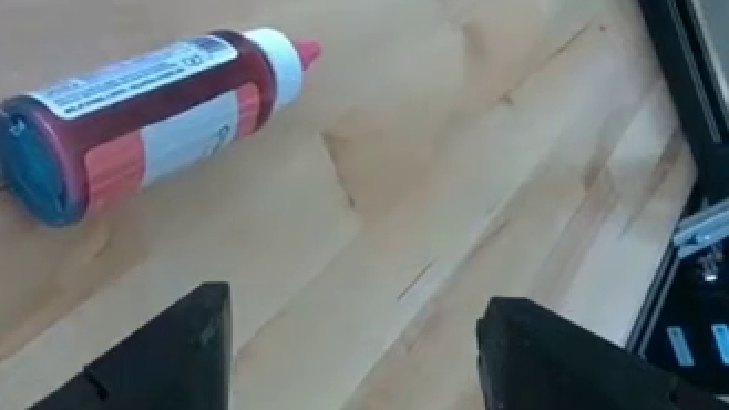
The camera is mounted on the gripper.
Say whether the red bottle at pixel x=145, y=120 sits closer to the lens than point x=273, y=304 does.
yes

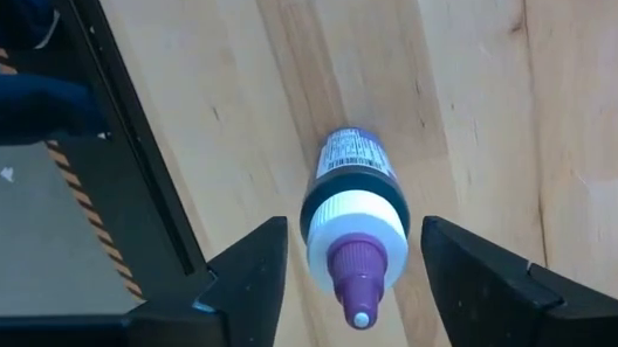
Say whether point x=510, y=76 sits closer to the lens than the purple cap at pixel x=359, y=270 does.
no

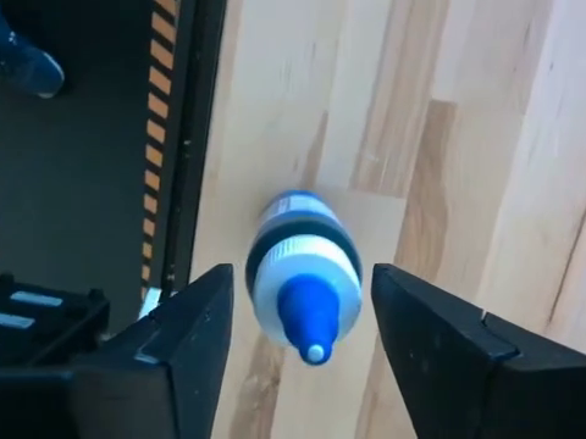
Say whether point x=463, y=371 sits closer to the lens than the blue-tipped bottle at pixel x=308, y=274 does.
yes

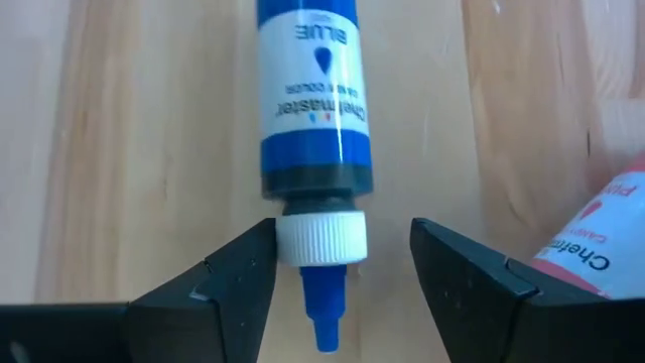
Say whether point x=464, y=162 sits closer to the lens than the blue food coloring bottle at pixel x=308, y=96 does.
no

